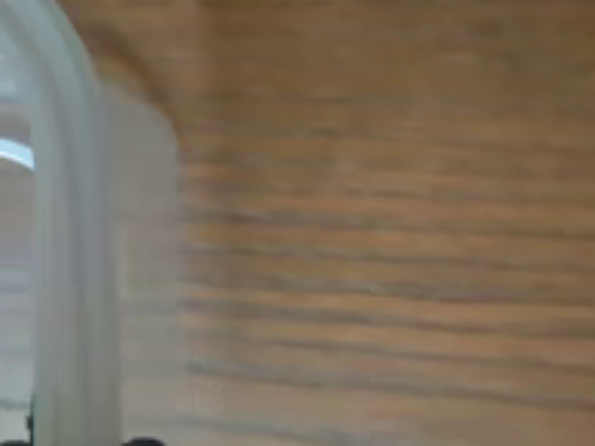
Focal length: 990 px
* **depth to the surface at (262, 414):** 22 centimetres
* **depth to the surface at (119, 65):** 21 centimetres
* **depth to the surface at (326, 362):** 22 centimetres
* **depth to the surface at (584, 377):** 22 centimetres
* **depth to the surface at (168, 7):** 21 centimetres
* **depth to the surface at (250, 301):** 22 centimetres
